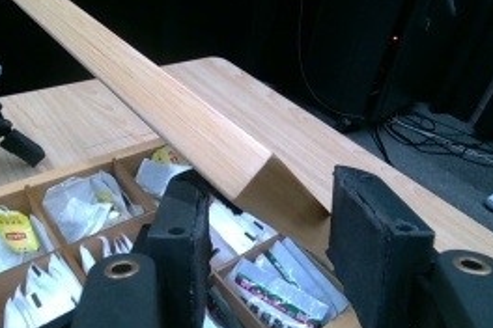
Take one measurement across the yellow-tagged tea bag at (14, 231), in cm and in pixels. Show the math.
True size ≈ 2.3 cm
Endpoints: (0, 239), (30, 224)
Size in pixels = √((30 - 0)² + (239 - 224)²) = 34 px
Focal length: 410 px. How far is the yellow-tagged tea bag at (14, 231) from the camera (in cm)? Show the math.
Depth = focal length · true size / size in pixels = 410 · 2.3 / 34 = 27.7 cm
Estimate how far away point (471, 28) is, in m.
1.866
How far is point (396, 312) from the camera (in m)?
0.075
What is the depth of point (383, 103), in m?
1.742
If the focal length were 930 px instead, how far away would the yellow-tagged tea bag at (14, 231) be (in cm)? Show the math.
Depth = focal length · true size / size in pixels = 930 · 2.3 / 34 = 62.9 cm
